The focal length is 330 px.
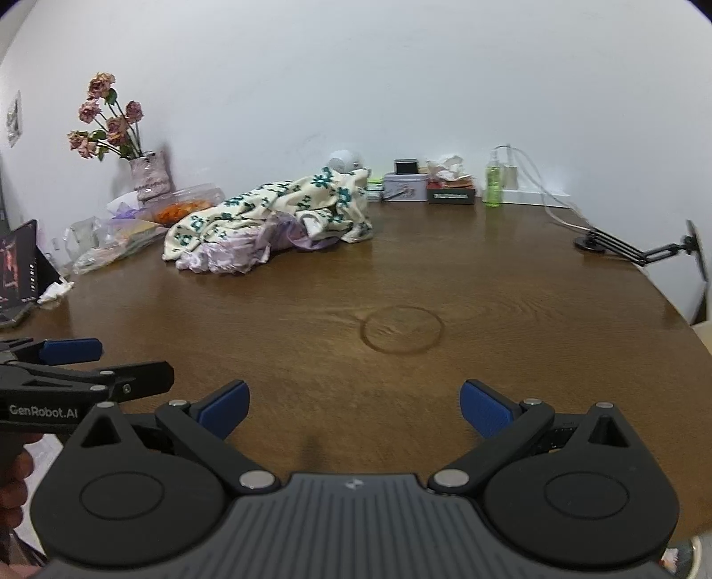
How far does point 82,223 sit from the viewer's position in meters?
0.653

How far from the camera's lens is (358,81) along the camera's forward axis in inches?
26.59

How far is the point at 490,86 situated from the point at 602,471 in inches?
31.35

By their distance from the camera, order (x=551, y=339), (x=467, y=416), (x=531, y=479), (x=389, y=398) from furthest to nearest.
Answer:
(x=551, y=339), (x=389, y=398), (x=467, y=416), (x=531, y=479)

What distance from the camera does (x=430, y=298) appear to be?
0.343 m

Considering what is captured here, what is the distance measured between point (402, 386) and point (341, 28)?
81.4 cm

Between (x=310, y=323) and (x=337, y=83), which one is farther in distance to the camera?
(x=337, y=83)

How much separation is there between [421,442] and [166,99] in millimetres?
1185

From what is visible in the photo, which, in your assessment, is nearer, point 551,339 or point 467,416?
point 467,416

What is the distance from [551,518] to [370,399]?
0.194 metres

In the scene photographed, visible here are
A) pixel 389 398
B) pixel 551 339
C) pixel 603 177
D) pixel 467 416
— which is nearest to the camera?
pixel 467 416

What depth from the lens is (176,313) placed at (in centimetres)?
37.4

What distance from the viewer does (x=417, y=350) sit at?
0.893ft

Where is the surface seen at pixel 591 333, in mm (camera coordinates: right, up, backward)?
(220, -28, -255)

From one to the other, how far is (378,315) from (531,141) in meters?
0.618

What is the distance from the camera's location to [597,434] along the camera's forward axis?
0.220ft

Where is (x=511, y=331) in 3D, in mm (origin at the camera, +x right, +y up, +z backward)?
(139, -25, -277)

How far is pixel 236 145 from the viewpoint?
33.45 inches

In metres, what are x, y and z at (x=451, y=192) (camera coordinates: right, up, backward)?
(0.207, 0.239, -0.673)

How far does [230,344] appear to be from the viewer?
0.304 meters

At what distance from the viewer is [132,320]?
1.217ft

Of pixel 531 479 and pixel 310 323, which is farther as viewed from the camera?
pixel 310 323

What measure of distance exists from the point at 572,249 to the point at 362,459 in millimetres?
435
